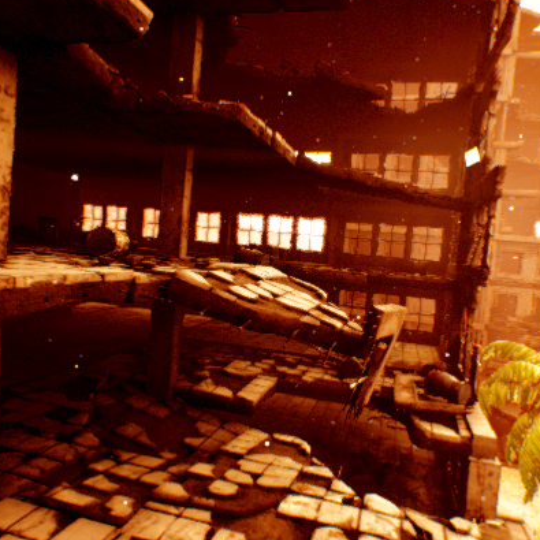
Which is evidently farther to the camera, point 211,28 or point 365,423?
point 365,423

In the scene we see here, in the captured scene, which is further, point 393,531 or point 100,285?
point 393,531

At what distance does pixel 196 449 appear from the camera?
8.79 metres

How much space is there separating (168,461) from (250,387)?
3.59 meters

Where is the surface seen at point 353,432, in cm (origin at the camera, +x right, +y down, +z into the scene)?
(309, 598, 1598)

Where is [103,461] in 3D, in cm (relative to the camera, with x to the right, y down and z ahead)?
(-268, 309, 720)

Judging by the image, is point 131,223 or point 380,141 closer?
point 380,141

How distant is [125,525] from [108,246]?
4559 mm

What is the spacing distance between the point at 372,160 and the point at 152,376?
3050 centimetres

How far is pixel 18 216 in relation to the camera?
15.3m

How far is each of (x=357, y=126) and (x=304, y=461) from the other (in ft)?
44.8

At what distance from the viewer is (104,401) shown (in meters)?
9.70

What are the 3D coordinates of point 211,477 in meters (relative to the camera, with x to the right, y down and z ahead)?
(-0.91, 3.27, 6.93)

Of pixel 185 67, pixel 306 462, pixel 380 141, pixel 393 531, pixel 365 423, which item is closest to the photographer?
pixel 393 531

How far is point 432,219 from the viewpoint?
18019 mm

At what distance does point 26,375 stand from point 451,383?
987cm

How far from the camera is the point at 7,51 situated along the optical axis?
221 inches

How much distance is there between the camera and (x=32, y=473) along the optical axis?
21.3 ft

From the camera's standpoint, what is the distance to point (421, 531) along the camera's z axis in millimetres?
5986

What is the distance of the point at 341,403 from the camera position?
62.2ft

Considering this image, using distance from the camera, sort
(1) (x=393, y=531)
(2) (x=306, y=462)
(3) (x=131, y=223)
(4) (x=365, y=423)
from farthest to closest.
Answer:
(3) (x=131, y=223) → (4) (x=365, y=423) → (2) (x=306, y=462) → (1) (x=393, y=531)

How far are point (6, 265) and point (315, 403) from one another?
15975 mm

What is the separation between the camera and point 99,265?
22.0ft
